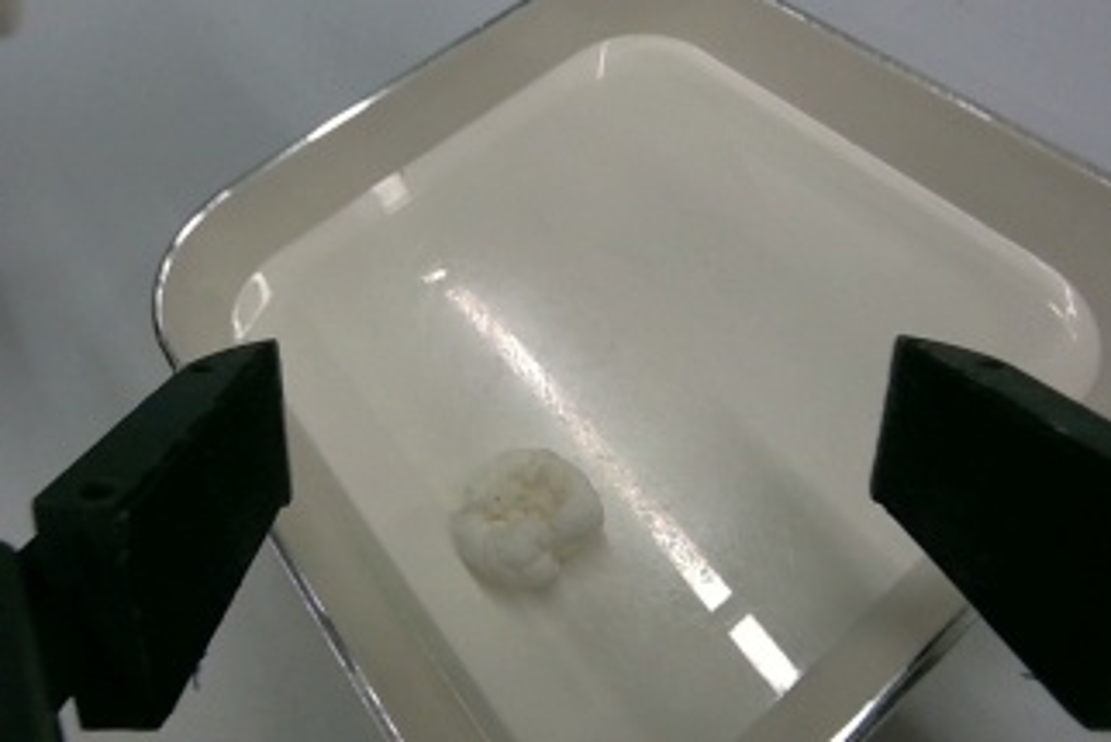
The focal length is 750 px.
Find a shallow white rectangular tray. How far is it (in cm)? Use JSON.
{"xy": [598, 250], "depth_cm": 16.1}
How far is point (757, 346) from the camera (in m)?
0.143
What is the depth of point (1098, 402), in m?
0.122
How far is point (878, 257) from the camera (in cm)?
14.9
